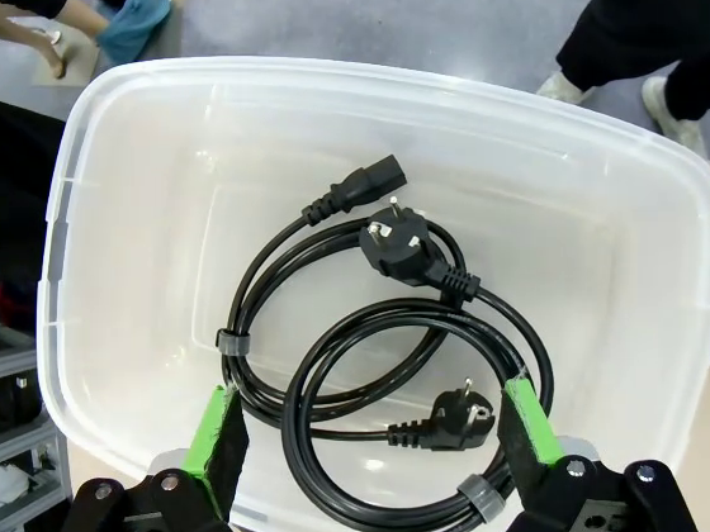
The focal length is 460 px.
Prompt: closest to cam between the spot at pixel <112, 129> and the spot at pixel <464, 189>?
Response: the spot at pixel <112, 129>

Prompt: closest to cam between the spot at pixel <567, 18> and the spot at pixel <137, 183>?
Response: the spot at pixel <137, 183>

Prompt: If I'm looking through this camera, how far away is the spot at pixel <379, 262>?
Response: ~23.7 centimetres

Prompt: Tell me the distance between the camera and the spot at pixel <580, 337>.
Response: ~25.7 centimetres

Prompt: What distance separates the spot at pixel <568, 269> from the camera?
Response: ~25.7 centimetres

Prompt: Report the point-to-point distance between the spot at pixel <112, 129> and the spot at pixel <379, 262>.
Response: ~16.7 centimetres

